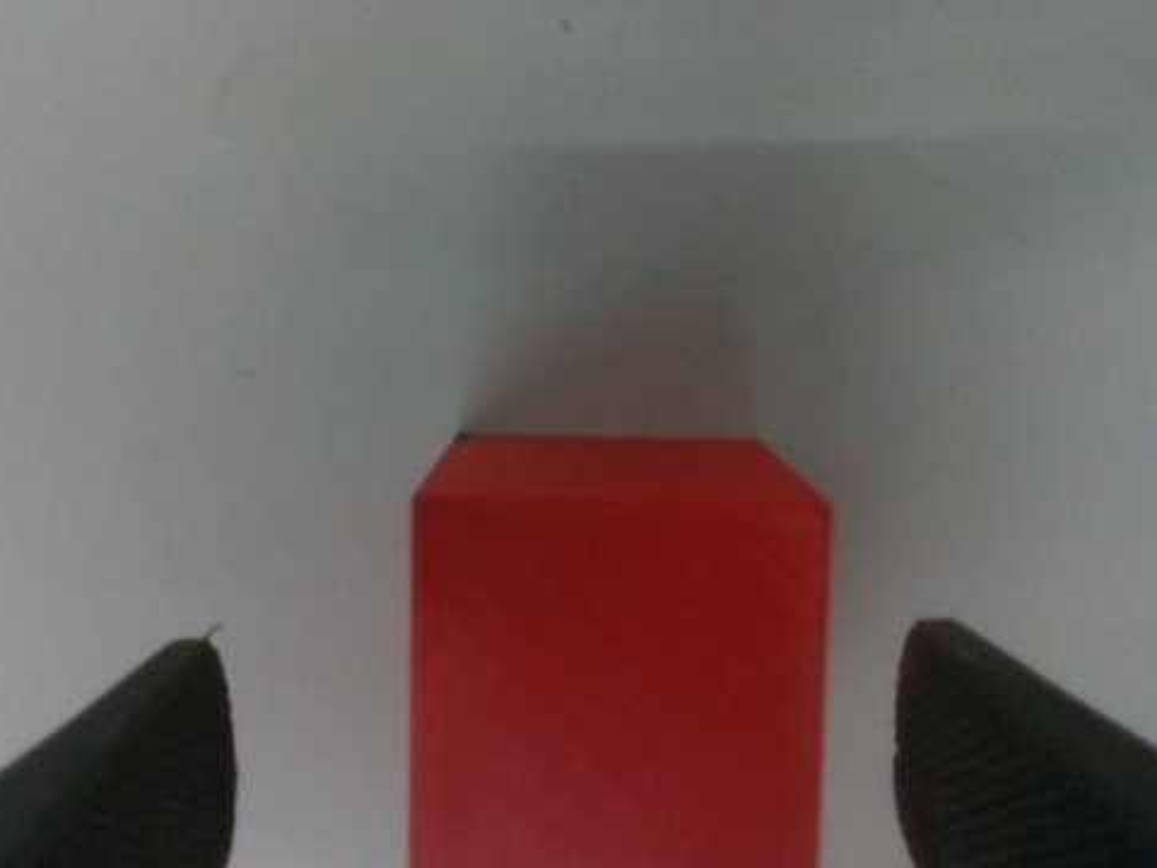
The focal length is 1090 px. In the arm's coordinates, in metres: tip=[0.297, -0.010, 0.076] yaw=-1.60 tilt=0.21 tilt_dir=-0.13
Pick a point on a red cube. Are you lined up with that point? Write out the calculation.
Red cube: pixel (615, 652)
Going straight down, the gripper lands at: (555, 670)
Error right in the image ≈ 0.007 m
Error up in the image ≈ 0.002 m
Image right, in the arm's axes = (cos(yaw), sin(yaw)) = (cos(-1.60), sin(-1.60)) = (-0.029, -1.000)
Image up, in the arm's axes = (-sin(yaw), cos(yaw)) = (1.000, -0.029)
Move = error right × image right + error up × image up = 0.007 × (-0.029, -1.000) + 0.002 × (1.000, -0.029) = (0.002, -0.007) m
New position = tip + move = (0.297, -0.010) + (0.002, -0.007) = (0.299, -0.017) m
Distance to move = √(0.002² + (-0.007)²) = 0.007 m
Lined up (within 0.02 m)? 0.007 < 0.02, so yes
